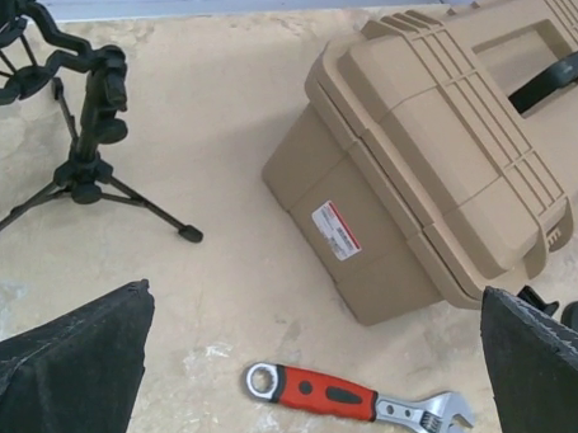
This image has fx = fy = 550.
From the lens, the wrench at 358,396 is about 51.5 centimetres away.
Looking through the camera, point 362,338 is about 55.9 centimetres away.
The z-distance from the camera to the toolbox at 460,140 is 41.4 centimetres.
